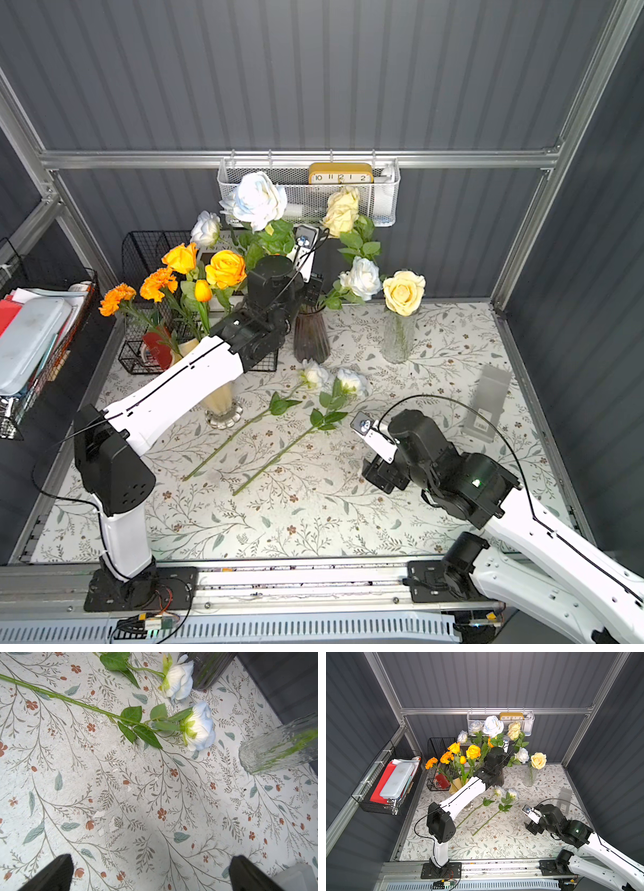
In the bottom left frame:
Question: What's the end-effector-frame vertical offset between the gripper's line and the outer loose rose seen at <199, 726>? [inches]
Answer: up by 0.6

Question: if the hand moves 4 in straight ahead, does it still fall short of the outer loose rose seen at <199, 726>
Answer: Yes

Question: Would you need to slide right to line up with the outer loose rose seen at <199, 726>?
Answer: Yes

